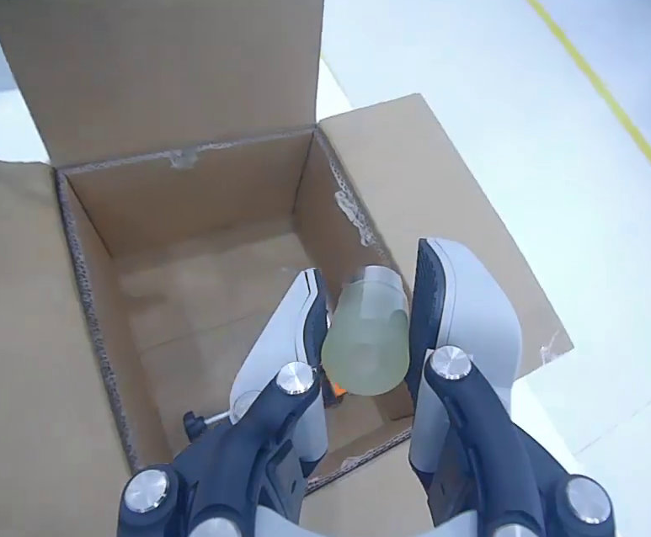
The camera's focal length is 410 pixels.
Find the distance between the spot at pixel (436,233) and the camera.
Approximately 368 millimeters.
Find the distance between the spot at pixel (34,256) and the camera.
Approximately 289 millimeters.
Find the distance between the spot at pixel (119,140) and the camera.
Approximately 345 millimeters.
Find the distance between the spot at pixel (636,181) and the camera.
Approximately 1698 millimeters.
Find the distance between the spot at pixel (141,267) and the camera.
Approximately 466 millimeters.
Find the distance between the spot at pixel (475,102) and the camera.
Approximately 1638 millimeters.
